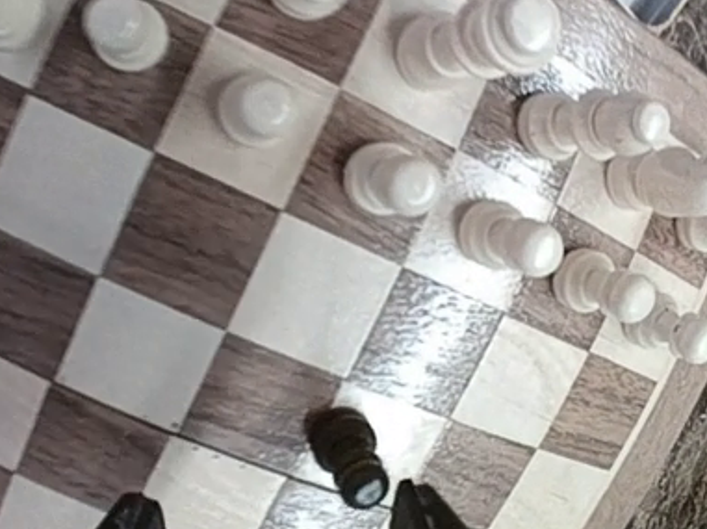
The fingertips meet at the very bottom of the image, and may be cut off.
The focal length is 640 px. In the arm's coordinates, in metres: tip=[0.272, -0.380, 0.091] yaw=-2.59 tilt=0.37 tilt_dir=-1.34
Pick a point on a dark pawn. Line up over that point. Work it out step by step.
Dark pawn: at (340, 433)
Spot straight below the gripper: (251, 401)
Offset right in the picture ≈ 0.019 m
Offset up in the picture ≈ -0.006 m
Picture right, in the arm's axes = (cos(yaw), sin(yaw)) = (cos(-2.59), sin(-2.59)) = (-0.852, -0.524)
Picture up, in the arm's axes = (-sin(yaw), cos(yaw)) = (0.524, -0.852)
Move = offset right * picture right + offset up * picture up = 0.019 * (-0.852, -0.524) + (-0.006) * (0.524, -0.852) = (-0.019, -0.005) m
Target = tip + move = (0.272, -0.380) + (-0.019, -0.005) = (0.253, -0.385) m
Distance to move = sqrt((-0.019)^2 + (-0.005)^2) = 0.01965 m
Already lined up (within 0.02 m)? 0.01965 < 0.02, so yes
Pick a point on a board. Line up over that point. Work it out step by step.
Board: at (17, 299)
Spot straight below the gripper: (251, 401)
Offset right in the picture ≈ -0.052 m
Offset up in the picture ≈ 0.026 m
Picture right, in the arm's axes = (cos(yaw), sin(yaw)) = (cos(-2.59), sin(-2.59)) = (-0.852, -0.524)
Picture up, in the arm's axes = (-sin(yaw), cos(yaw)) = (0.524, -0.852)
Move = offset right * picture right + offset up * picture up = -0.052 * (-0.852, -0.524) + 0.026 * (0.524, -0.852) = (0.058, 0.005) m
Target = tip + move = (0.272, -0.380) + (0.058, 0.005) = (0.330, -0.375) m
Distance to move = sqrt(0.058^2 + 0.005^2) = 0.058 m
Already lined up (within 0.02 m)? 0.058 >= 0.02, so no
